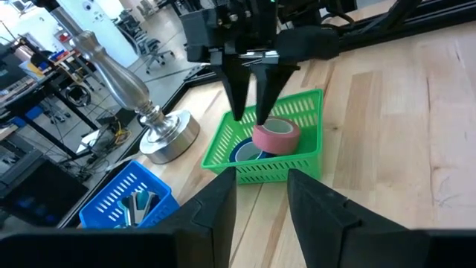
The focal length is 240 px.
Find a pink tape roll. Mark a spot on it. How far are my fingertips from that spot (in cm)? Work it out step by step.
Where the fingertips would meet: at (262, 178), depth ≈ 11.0 cm
Pink tape roll: at (275, 136), depth ≈ 28.5 cm
Ahead = object depth - fingertip depth = 28.5 - 11.0 = 17.5 cm
Right of the fingertips ≈ 3.2 cm
Down from the fingertips ≈ -1.9 cm
Total distance = √(ahead² + right² + down²) = √(17.5² + 3.2² + (-1.9)²) = 17.9 cm
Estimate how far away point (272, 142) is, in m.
0.286
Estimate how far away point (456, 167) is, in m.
0.217
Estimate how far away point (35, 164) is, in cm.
233.4
